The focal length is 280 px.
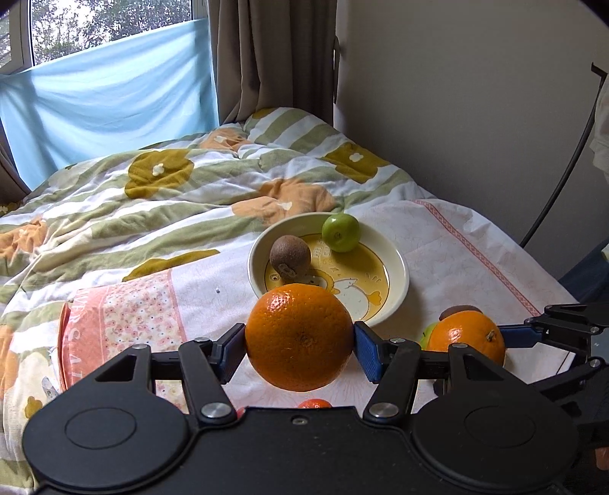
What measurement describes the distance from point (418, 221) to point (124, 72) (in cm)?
145.3

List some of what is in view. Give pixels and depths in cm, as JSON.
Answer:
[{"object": "plate", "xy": [400, 267], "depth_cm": 35.6}, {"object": "pale tablecloth", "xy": [457, 248], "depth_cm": 43.3}]

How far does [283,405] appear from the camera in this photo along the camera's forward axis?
10.27 inches

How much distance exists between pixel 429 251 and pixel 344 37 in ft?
4.294

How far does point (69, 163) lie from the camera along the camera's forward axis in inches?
41.43

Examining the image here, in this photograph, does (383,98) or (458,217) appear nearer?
(458,217)

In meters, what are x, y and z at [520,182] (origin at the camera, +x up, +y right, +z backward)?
(0.267, 0.720, -0.688)

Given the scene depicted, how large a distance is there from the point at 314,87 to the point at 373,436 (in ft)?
5.243

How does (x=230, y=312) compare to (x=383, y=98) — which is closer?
(x=230, y=312)

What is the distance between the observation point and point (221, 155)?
2.911 feet

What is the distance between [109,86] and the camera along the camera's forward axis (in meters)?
0.946

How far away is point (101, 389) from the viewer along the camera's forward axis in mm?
57

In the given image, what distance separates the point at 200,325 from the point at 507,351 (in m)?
0.403

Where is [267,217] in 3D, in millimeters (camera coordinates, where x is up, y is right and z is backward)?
(122, -86, -735)

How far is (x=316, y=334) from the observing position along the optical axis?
0.431ft

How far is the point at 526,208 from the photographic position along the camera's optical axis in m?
0.697

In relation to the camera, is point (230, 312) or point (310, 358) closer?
point (310, 358)

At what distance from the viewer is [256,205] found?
0.772 meters
